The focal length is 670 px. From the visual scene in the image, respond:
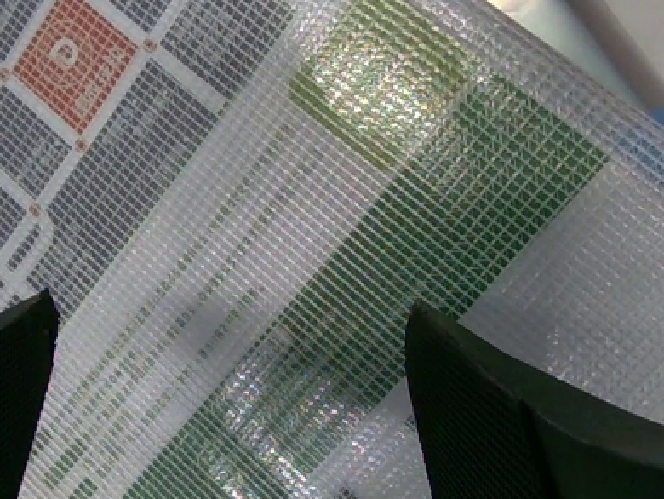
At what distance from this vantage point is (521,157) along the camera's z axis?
0.590 feet

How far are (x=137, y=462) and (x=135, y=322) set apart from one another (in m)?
0.045

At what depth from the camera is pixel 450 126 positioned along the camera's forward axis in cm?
18.2

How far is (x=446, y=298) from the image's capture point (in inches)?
7.38

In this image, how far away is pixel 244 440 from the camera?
0.664 feet

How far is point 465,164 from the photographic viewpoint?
0.182 m

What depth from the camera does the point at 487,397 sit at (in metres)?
0.099

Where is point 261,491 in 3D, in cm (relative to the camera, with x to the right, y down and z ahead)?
(-2.2, 7.4, 20.3)

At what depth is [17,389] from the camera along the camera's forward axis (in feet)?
0.400

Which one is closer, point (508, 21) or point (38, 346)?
point (38, 346)

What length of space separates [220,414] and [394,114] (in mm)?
103

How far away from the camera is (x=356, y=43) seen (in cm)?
18.3

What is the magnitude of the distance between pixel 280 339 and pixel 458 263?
5.6 centimetres

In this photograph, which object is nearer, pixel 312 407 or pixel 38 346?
pixel 38 346

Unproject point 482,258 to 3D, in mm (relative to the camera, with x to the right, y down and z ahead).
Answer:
(40, 2, 185)

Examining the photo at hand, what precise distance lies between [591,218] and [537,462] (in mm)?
109

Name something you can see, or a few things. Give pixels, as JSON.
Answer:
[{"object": "clear mesh document pouch", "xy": [222, 160]}]

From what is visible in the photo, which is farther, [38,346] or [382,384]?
[382,384]
